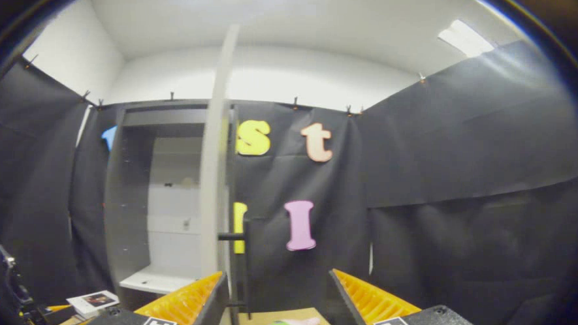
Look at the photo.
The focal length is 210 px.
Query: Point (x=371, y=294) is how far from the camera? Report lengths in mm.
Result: 92 millimetres
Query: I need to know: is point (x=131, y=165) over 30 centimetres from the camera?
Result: yep
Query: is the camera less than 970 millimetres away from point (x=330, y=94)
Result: nope
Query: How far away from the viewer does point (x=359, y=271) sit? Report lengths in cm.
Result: 100.9 centimetres
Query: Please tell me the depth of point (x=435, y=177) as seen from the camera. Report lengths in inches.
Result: 29.8 inches
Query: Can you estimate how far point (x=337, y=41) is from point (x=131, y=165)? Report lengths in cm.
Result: 247.5 centimetres
